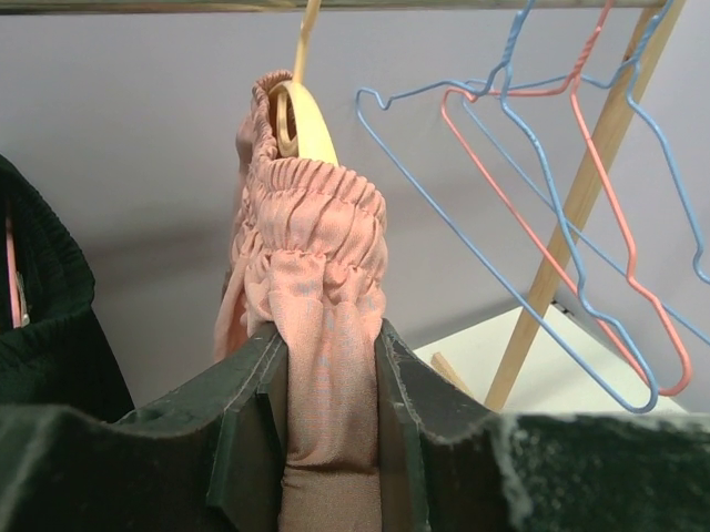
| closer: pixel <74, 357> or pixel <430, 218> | pixel <74, 357> |
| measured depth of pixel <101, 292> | 49.8 cm |
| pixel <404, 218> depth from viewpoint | 66.2 cm |
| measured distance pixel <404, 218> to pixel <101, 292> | 38.2 cm |
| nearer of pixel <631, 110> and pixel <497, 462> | pixel <497, 462> |
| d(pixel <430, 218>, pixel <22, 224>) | 50.4 cm |
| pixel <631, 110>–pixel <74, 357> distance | 45.7 cm |
